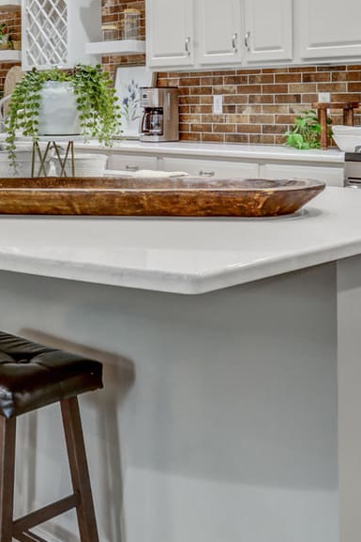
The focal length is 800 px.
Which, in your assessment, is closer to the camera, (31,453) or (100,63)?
(31,453)

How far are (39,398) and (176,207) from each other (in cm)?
46

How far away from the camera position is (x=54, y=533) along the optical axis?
211 cm

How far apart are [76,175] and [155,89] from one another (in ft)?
10.0

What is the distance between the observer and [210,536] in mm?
1711

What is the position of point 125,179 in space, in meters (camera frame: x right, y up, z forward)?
(-0.15, 0.24, 2.09)

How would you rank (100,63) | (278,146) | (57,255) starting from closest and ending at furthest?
(57,255) → (278,146) → (100,63)

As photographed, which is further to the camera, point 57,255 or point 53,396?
point 53,396

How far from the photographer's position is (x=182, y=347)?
66.2 inches

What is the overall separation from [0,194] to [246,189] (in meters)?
0.52

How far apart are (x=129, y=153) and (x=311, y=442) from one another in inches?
138

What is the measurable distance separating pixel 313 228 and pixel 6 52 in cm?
510

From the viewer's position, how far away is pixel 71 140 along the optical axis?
213 cm

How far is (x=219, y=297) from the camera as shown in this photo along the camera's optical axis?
158 centimetres

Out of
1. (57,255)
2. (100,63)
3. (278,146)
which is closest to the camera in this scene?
(57,255)

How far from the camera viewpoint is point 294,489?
5.03 feet

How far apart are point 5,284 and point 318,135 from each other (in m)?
2.71

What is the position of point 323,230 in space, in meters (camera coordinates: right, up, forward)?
(0.26, 0.07, 1.44)

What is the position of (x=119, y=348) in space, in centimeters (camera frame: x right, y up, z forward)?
(-13, -16, 182)

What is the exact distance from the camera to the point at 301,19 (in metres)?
4.06

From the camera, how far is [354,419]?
4.88ft

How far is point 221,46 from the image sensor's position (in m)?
4.50

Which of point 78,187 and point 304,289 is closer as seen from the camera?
point 304,289
